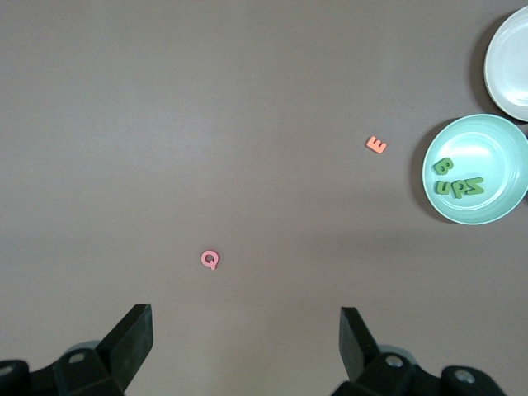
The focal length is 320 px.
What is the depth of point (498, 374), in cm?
64.8
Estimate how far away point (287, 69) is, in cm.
57.6
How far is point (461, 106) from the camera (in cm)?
58.1
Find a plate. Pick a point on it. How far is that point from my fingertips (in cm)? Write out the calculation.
Where the fingertips would meet: at (246, 322), depth ≈ 16.4 cm
Plate: at (475, 162), depth ≈ 58.9 cm
Forward = object depth − fingertip depth = 58.9 − 16.4 = 42.5 cm
Right of the fingertips ≈ 39.9 cm
Down from the fingertips ≈ -13.4 cm
Distance = √(forward² + right² + down²) = √(42.5² + 39.9² + (-13.4)²) = 59.8 cm
